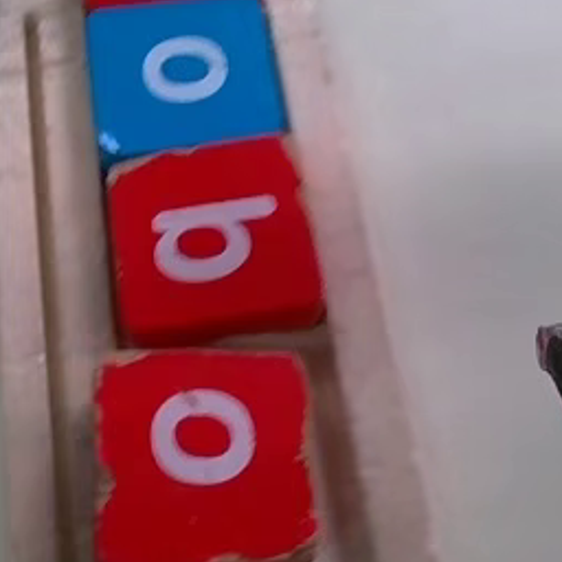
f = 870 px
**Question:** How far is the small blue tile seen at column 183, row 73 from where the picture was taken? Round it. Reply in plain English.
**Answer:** From the viewpoint of this photo, the small blue tile seen at column 183, row 73 is 14cm away.

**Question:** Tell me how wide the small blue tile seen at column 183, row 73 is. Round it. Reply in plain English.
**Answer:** To grasp the small blue tile seen at column 183, row 73, the gripper must open about 3cm.

